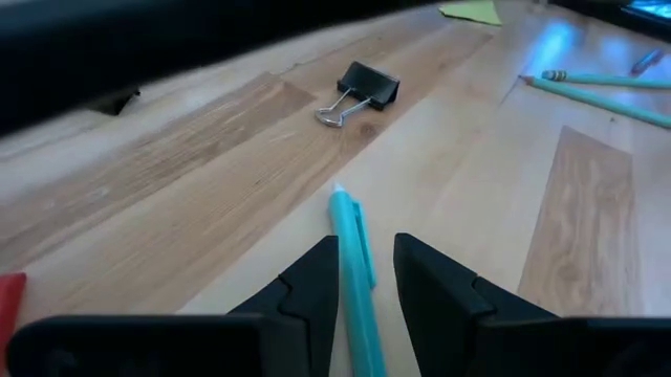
> How far to go forward till I'm level with the teal pen at (348, 219), in centimetres?
2.1 cm in the pointing direction.
> How far to go forward till I'm level with the black binder clip at (364, 84), in centimetres?
11.8 cm in the pointing direction.
> Are you pointing at the black binder clip at (364, 84) closely enough that the miss is under 2 cm? Write 1 for yes and 0 for no.
0
> How far left/right must the TCP travel to sit in line with the teal pen at (348, 219), in centimetres?
0.6 cm left to line up with the teal pen at (348, 219).
